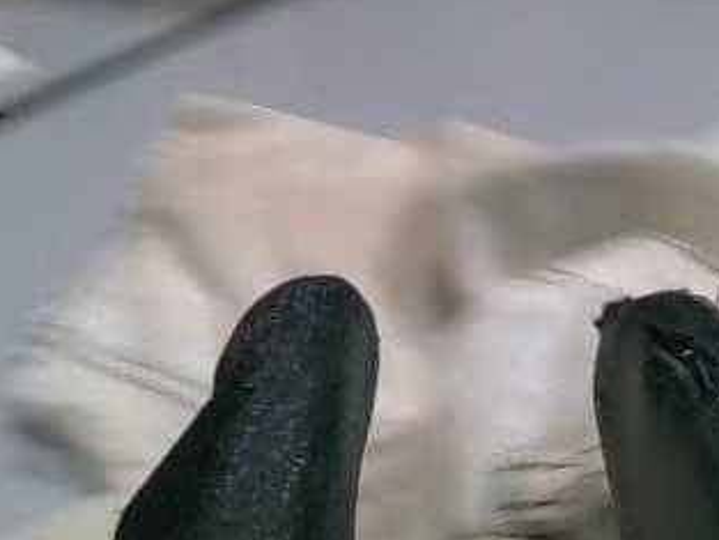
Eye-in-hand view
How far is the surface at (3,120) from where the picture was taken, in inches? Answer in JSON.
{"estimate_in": 25}
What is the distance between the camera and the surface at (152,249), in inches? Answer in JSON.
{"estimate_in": 16}
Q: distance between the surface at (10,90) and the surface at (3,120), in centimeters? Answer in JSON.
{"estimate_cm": 4}
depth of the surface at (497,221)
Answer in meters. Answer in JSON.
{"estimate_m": 0.29}
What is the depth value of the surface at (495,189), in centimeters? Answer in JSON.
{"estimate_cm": 29}
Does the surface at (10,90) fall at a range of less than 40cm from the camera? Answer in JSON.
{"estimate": false}
